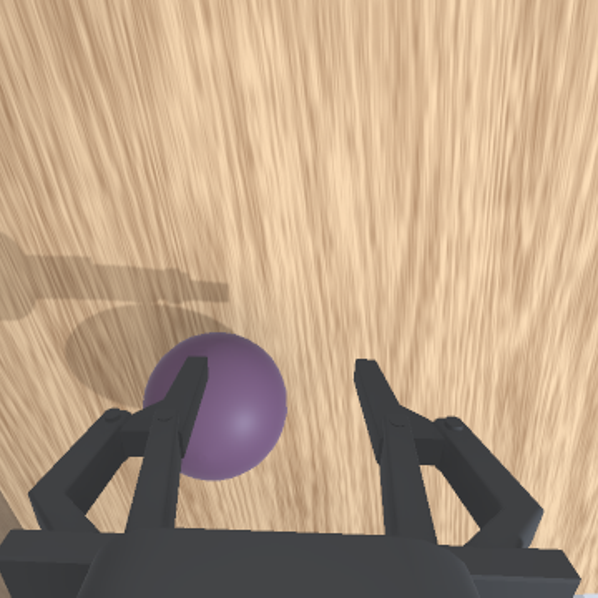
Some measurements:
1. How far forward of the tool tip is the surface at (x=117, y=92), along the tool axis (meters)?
It's 0.060 meters.
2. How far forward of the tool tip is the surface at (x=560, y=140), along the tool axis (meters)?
It's 0.059 meters.
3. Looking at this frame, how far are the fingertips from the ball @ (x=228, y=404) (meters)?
The fingertips are 0.027 meters from the ball @ (x=228, y=404).
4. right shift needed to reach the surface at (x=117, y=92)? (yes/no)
no
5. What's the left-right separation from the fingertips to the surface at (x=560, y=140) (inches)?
It comes to 4.5 inches to the right.
